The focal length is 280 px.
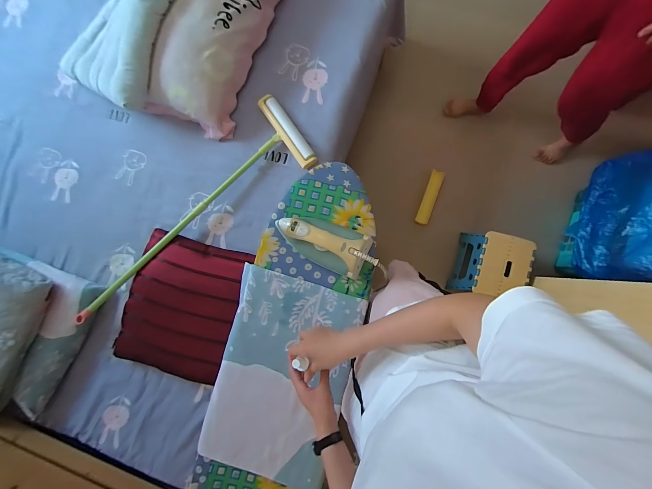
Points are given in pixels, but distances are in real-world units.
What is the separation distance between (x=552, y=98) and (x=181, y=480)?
183.1 centimetres

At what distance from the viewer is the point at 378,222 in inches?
48.31

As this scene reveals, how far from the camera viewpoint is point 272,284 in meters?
0.695

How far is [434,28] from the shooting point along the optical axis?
1.457m

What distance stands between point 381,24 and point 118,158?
3.390ft

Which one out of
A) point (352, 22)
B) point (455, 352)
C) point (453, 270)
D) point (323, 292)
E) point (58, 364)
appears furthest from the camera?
point (453, 270)

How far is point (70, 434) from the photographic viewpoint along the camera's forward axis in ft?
2.759

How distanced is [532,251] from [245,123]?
1163 millimetres

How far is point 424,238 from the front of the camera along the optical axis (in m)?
1.261

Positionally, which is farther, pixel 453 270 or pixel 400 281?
pixel 453 270

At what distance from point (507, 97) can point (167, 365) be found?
65.69 inches

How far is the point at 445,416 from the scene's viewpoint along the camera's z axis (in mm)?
221

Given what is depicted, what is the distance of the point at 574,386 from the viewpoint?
165 millimetres

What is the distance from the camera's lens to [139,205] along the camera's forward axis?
1017mm

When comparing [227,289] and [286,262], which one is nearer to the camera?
[286,262]

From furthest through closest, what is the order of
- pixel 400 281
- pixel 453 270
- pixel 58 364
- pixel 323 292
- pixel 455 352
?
pixel 453 270, pixel 58 364, pixel 323 292, pixel 400 281, pixel 455 352

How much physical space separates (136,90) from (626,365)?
3.888 feet

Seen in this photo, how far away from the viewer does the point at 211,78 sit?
845 mm

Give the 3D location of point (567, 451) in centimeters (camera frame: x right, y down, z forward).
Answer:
(12.1, 10.4, 14.0)

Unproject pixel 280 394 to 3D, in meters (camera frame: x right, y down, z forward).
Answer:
(-0.109, 0.360, 0.671)

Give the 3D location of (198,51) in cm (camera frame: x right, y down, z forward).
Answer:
(-36.7, -55.7, 80.6)

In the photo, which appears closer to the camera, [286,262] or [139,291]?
[286,262]

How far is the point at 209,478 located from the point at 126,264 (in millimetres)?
683
